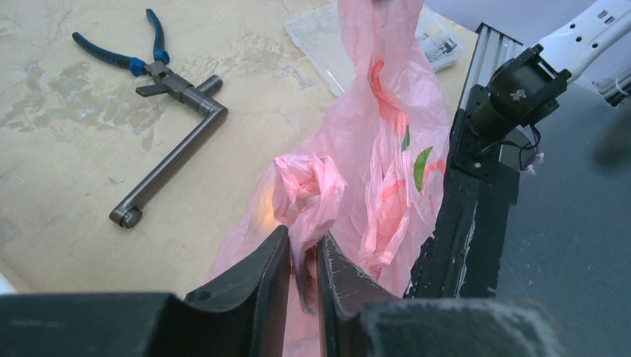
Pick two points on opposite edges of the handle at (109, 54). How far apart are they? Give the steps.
True size ≈ 11.1 cm
Opposite edges: (73, 38), (144, 70)
Size in the image = √((144 − 73)² + (70 − 38)²) = 78 px
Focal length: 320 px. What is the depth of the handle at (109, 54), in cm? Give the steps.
Depth = focal length × true size ÷ size in the image = 320 × 11.1 ÷ 78 = 45.5 cm
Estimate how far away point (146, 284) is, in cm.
33.2
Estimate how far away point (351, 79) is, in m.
0.53
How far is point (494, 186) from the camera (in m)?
0.48
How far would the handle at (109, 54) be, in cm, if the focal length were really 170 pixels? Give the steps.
Depth = focal length × true size ÷ size in the image = 170 × 11.1 ÷ 78 = 24.2 cm
